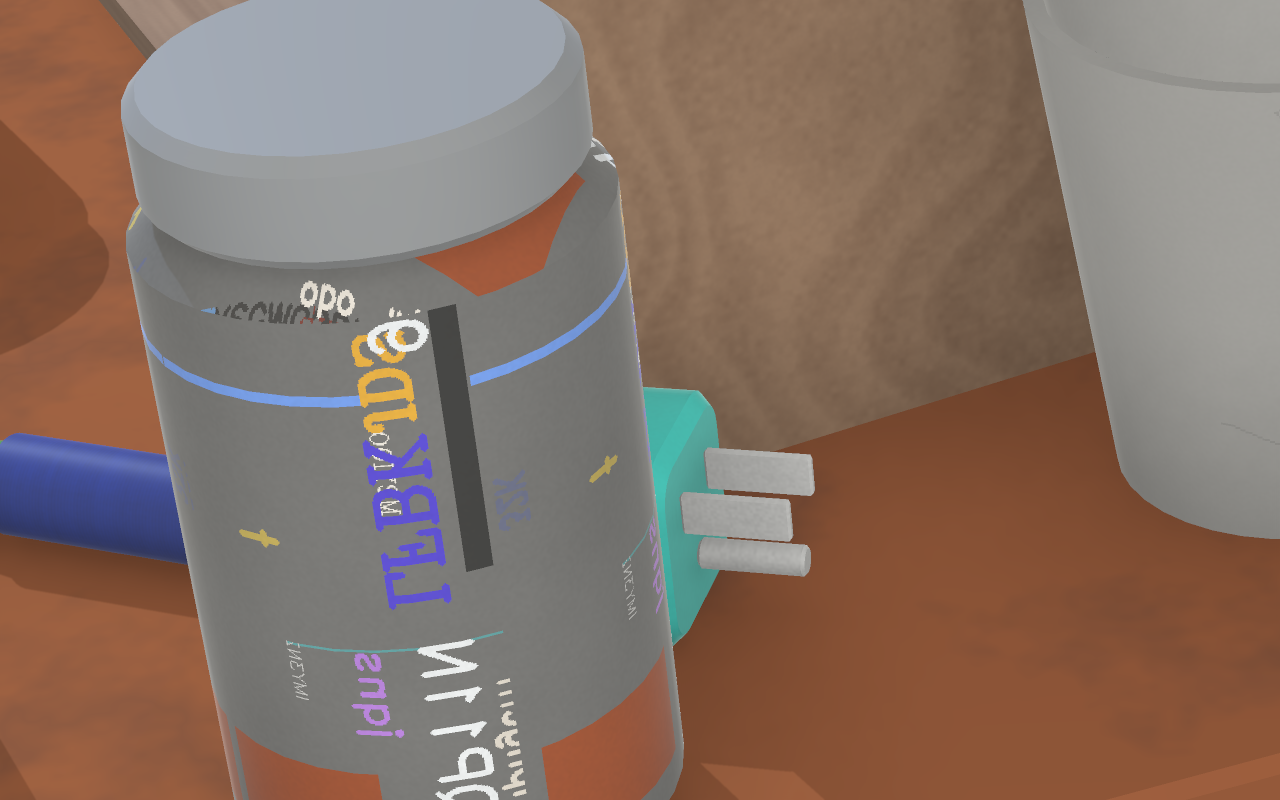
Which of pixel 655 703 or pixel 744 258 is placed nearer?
pixel 655 703

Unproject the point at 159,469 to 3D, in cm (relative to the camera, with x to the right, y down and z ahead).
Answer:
(-7.6, 1.1, 53.6)

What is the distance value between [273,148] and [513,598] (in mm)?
66

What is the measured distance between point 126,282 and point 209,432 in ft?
0.70

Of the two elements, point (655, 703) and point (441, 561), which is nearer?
point (441, 561)

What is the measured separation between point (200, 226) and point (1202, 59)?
0.641 ft

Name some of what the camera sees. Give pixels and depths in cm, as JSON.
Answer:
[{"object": "jar", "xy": [403, 402], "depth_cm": 41.1}]

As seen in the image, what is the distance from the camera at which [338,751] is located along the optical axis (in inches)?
17.27

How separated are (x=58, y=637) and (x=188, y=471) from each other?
0.344 ft

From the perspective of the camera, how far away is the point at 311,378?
0.41m

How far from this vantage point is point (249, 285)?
0.41 m

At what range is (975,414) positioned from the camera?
1.831ft

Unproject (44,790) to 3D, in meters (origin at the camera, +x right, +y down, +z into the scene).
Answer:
(-0.086, 0.056, 0.492)

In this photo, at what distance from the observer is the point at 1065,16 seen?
51.8cm

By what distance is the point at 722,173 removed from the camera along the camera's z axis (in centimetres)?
52.8

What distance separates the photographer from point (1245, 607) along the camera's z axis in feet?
1.65

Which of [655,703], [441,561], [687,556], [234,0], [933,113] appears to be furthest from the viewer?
[234,0]

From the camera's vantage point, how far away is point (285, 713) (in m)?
0.44
